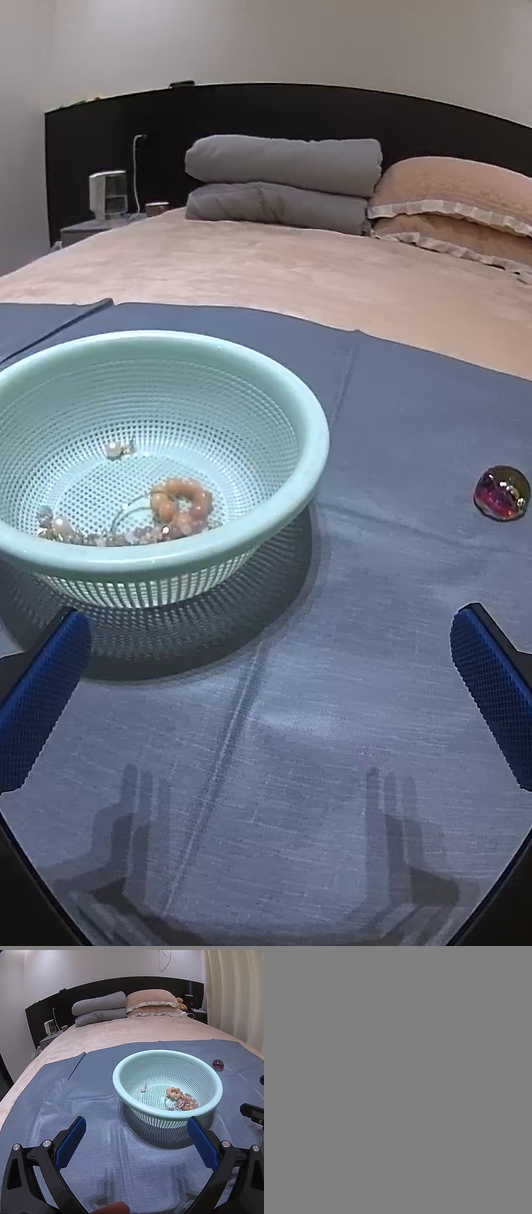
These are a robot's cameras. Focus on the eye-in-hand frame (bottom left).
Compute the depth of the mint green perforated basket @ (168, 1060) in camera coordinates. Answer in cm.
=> 29.8 centimetres.
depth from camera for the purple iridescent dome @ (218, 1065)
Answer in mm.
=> 339 millimetres.
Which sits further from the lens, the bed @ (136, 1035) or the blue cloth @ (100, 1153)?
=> The bed.
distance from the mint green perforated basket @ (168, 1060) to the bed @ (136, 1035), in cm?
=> 41.5 centimetres.
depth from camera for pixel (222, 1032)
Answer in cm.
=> 72.2 centimetres.
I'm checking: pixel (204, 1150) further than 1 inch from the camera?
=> Yes.
